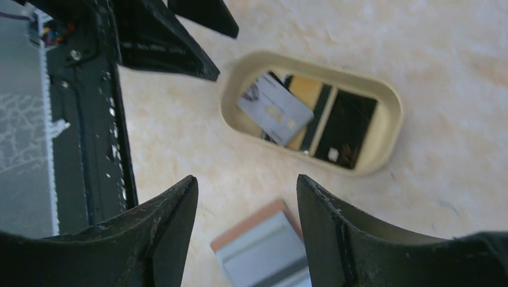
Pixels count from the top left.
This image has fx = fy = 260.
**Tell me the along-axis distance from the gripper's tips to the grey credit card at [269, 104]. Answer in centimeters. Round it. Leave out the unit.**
16

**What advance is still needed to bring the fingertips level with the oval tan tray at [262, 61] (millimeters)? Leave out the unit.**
214

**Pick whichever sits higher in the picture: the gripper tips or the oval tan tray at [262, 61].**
The oval tan tray at [262, 61]

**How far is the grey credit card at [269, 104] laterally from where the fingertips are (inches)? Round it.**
right 1

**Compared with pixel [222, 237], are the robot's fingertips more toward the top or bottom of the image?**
Top

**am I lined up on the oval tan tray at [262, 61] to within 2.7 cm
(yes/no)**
No

